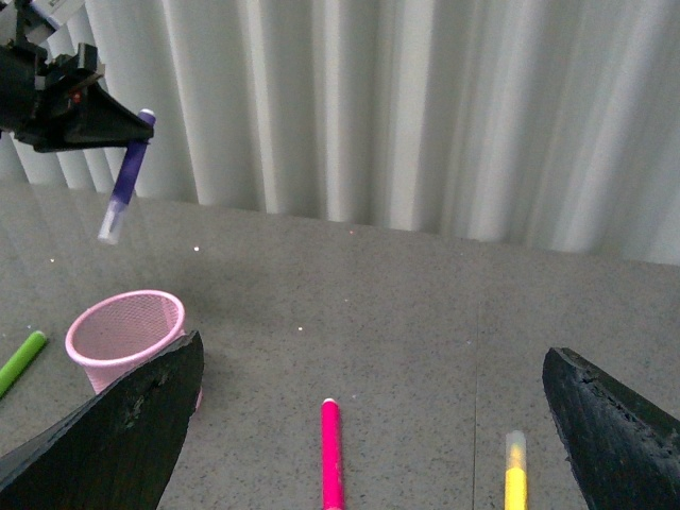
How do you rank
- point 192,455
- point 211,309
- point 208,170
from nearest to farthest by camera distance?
1. point 192,455
2. point 211,309
3. point 208,170

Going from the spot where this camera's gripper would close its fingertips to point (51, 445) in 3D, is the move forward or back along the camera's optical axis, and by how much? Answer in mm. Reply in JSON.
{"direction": "back", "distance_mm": 36}

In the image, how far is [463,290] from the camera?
1.783ft

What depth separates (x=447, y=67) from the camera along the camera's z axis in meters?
0.57

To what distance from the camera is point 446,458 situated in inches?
13.49

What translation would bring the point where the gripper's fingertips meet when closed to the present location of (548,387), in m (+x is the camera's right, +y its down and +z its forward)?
(0.041, 0.007, -0.002)

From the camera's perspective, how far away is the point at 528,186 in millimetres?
626

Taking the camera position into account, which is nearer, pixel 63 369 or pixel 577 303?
pixel 63 369

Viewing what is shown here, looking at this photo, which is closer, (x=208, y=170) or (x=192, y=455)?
(x=192, y=455)

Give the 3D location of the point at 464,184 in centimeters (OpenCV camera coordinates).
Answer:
(19.4, -11.8, 65.7)

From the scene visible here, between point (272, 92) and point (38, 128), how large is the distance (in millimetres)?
369

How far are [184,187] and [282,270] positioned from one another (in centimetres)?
34.7

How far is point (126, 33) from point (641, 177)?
786mm

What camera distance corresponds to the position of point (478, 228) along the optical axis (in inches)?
26.23

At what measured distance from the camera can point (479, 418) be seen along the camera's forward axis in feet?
1.23

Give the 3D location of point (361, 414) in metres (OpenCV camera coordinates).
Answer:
(0.019, 0.139, 0.379)

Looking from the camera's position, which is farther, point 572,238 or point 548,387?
point 572,238

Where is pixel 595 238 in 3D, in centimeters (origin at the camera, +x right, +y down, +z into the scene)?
(37.7, -3.2, 62.0)

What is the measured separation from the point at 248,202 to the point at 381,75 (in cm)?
33.6

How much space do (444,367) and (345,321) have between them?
12.3cm

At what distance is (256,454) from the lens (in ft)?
1.14

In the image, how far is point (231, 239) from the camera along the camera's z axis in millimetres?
660

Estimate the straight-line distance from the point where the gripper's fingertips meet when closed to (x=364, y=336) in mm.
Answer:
375

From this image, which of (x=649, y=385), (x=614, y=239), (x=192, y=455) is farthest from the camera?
(x=614, y=239)

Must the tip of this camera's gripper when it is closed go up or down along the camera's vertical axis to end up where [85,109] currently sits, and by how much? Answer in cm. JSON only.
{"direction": "up", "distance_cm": 13.9}

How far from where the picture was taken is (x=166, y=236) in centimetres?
67.0

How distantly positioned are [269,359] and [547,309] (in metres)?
0.34
